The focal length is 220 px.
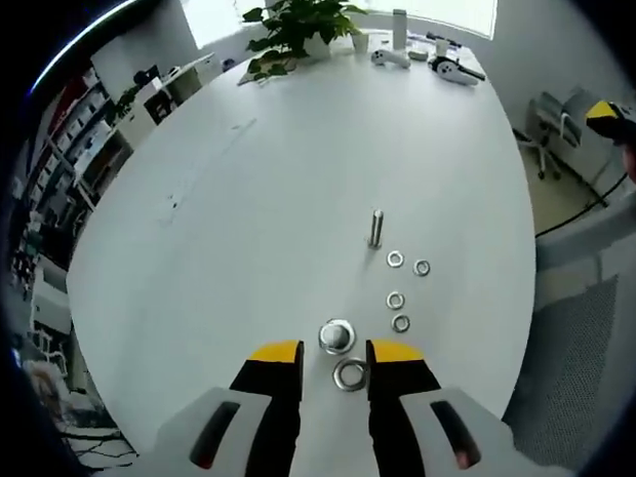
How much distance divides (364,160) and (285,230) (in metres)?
0.159

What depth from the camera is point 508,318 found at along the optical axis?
0.170 m

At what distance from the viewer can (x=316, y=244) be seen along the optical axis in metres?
0.258

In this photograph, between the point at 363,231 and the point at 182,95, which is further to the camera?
the point at 182,95

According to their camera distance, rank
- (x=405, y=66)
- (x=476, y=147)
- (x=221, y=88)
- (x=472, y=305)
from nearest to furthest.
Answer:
(x=472, y=305) < (x=476, y=147) < (x=405, y=66) < (x=221, y=88)

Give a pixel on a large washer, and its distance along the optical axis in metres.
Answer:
(348,374), 0.185 metres

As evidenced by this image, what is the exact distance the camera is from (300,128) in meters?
0.377

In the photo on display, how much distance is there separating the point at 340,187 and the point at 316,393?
0.256 meters

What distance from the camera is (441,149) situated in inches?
11.91

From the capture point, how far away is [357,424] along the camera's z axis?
157 millimetres

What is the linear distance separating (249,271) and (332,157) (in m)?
0.209

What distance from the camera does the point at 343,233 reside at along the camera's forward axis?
0.849 feet

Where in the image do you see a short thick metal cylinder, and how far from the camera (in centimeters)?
(336,335), 14.8 centimeters

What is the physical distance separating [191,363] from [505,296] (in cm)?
40.3

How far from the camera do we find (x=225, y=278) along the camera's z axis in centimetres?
25.8

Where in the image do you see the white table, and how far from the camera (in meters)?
[244,222], 0.293 meters

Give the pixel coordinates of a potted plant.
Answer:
(296, 22)

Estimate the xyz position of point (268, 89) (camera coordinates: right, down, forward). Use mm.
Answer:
(-153, -436, 517)

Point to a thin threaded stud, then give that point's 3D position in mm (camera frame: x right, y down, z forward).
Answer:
(375, 229), at (58, -9, 211)

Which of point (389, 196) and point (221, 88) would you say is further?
point (221, 88)

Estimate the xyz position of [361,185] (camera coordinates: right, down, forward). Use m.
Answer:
(0.059, -0.074, 0.288)

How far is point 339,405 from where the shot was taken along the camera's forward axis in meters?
0.171
